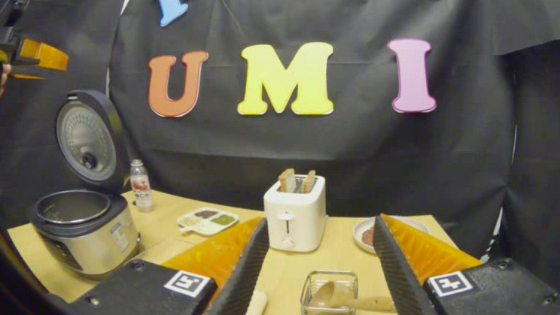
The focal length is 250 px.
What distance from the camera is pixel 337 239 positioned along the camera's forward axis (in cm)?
57.2

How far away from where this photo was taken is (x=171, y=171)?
3.101 feet

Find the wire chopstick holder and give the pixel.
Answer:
(328, 312)

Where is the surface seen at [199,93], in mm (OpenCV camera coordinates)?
(-317, -267, 871)

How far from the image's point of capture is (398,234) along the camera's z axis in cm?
12.2

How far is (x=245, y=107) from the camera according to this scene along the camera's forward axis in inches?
33.57

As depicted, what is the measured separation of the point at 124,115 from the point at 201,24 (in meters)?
0.576

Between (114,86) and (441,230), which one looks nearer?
(441,230)

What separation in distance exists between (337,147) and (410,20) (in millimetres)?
606

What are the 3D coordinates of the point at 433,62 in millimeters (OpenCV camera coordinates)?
(522, -364, 650)

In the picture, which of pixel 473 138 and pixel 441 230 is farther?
pixel 473 138

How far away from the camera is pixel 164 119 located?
35.98 inches

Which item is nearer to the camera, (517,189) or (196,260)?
(196,260)

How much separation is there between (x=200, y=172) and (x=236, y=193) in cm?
17.0

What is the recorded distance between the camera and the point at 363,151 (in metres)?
0.784

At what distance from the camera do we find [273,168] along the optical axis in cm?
86.3

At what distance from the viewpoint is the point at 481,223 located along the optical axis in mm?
701

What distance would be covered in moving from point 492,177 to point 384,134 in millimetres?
496
